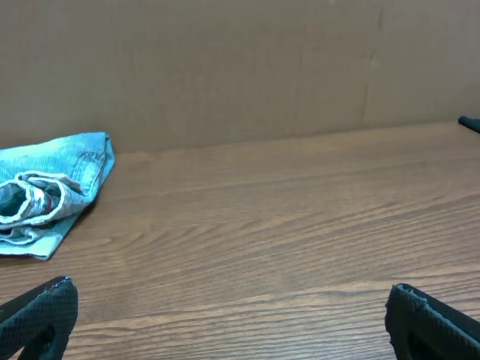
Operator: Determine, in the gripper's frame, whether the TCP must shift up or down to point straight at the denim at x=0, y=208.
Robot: down
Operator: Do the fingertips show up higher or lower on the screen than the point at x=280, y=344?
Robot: higher
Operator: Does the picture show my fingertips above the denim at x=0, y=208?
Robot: no
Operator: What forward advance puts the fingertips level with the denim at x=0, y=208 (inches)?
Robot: 9.2 in
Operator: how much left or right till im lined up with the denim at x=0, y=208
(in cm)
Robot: left: 25.7 cm
